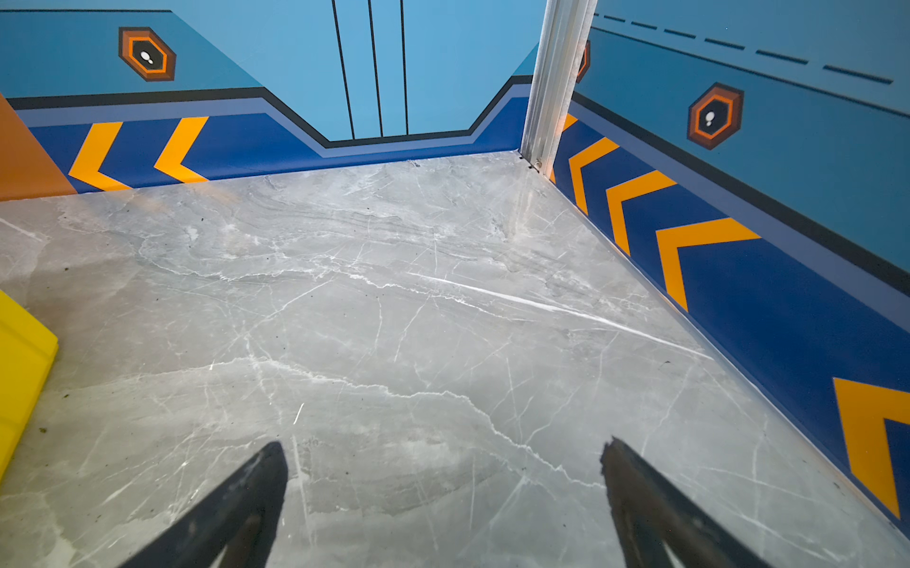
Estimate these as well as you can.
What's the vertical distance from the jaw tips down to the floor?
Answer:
The tips are 8.5 cm up.
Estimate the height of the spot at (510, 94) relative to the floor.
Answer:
Its height is 5.8 cm.
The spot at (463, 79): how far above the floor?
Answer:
It's 7.6 cm up.
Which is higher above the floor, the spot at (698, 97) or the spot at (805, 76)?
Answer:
The spot at (805, 76) is higher.
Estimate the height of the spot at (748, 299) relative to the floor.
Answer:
Its height is 0.0 cm.
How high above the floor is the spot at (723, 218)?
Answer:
Its height is 4.4 cm.
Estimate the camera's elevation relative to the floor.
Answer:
The camera is at 18.8 cm.
